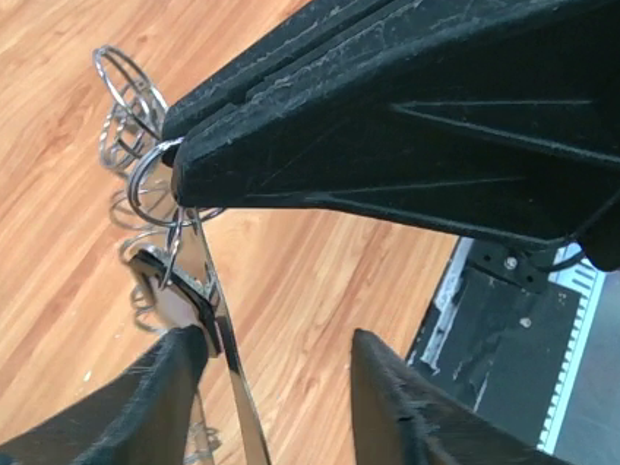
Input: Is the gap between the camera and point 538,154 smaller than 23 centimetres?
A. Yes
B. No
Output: A
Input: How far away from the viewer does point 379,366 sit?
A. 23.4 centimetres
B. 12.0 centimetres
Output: B
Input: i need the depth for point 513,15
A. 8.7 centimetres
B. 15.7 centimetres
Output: A
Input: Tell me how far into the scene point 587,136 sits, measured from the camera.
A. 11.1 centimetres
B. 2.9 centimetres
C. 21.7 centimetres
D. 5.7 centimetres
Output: A
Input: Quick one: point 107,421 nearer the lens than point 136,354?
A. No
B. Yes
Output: B
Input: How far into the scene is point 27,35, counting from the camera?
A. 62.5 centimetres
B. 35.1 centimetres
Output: A
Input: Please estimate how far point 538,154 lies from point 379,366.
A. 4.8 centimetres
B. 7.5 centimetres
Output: A
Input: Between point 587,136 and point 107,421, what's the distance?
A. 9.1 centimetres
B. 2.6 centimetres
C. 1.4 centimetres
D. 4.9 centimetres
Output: A
